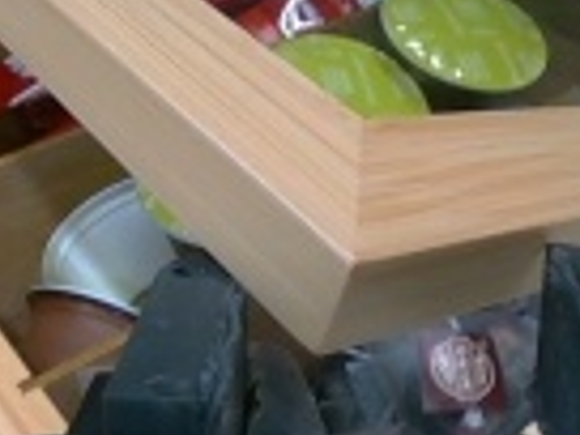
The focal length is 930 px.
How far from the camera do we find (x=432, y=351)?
20.7 centimetres

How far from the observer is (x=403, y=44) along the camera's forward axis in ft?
0.907

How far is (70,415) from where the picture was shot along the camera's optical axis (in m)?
0.193

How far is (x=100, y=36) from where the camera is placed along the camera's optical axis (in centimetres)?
11.6

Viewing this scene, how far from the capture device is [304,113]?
11.3cm

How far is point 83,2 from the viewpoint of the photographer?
12.6 cm

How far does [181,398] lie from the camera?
2.79 inches

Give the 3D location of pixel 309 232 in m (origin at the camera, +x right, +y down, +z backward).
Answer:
(0.002, 0.002, -0.089)

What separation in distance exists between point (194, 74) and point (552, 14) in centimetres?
20.3

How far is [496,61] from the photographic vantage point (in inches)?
10.73

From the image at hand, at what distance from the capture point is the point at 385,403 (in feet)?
0.669

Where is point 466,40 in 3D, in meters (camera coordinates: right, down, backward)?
(0.053, -0.053, -0.280)

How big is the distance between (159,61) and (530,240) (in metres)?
0.049

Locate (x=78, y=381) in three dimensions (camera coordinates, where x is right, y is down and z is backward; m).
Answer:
(-0.044, 0.034, -0.193)
